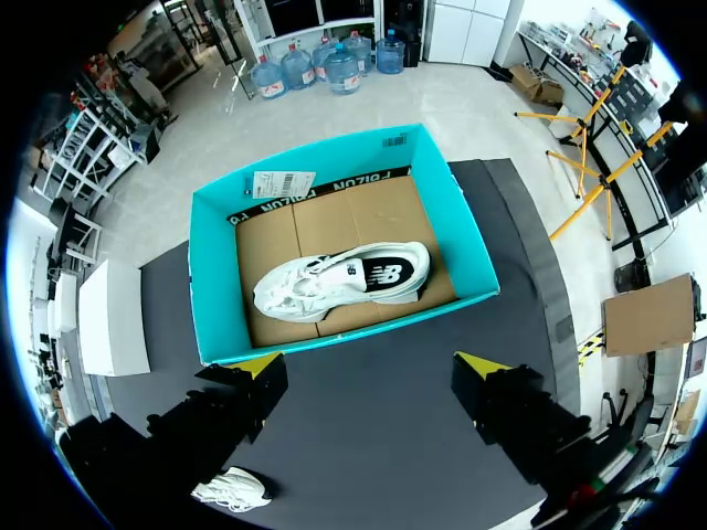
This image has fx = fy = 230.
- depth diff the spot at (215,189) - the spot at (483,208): -12.8 cm
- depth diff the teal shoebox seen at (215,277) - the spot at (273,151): -110.4 cm
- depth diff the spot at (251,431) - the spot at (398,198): -37.8 cm
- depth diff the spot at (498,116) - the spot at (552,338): 111.3 cm
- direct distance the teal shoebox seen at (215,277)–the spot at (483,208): 53.5 cm
